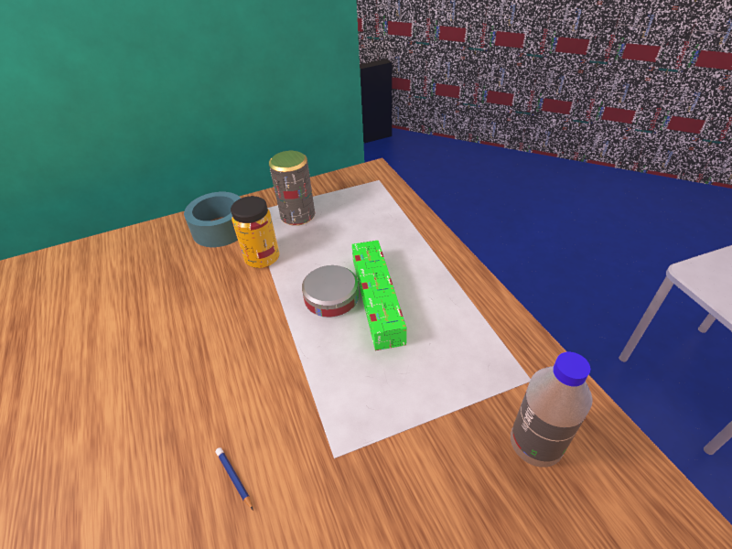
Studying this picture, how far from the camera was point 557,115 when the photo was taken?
261.2cm

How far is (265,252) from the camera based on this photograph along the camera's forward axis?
0.74 m

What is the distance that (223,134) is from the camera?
0.97m

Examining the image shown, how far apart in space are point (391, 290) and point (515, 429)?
0.822 feet

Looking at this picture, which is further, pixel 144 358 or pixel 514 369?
pixel 144 358

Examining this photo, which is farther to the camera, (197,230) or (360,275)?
(197,230)

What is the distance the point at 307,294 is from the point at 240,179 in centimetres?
49.9

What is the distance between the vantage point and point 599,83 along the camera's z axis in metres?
2.42

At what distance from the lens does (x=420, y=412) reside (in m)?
0.56

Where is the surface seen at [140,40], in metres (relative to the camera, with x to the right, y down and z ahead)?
(-0.399, -0.413, 0.804)

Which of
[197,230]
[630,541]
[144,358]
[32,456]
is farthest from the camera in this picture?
[197,230]

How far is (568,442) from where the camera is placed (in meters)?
0.48

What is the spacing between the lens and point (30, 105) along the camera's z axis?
31.42 inches

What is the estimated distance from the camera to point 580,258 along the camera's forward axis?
2120 millimetres

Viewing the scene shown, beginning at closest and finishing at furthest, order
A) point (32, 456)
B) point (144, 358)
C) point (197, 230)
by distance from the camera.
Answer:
point (32, 456) < point (144, 358) < point (197, 230)

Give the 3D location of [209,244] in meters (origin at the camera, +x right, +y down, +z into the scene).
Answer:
(-0.278, -0.053, 0.809)

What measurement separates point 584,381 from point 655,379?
4.979 ft

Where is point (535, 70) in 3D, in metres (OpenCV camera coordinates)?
(0.937, -1.124, 2.510)

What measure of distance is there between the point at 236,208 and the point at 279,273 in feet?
0.41

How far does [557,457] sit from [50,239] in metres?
1.03

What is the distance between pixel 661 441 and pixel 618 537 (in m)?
1.28

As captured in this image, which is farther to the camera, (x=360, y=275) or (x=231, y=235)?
(x=231, y=235)

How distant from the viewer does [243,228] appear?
2.299ft
